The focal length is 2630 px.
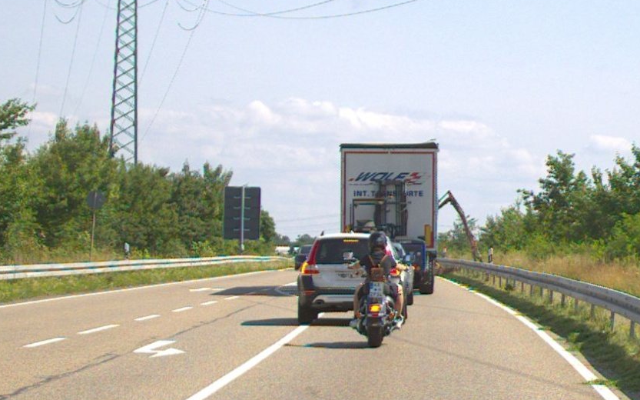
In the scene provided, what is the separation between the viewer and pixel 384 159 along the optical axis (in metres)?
69.7

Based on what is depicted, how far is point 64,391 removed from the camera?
78.6 ft

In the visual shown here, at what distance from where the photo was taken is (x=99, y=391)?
24014mm

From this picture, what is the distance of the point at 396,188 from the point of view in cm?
6967
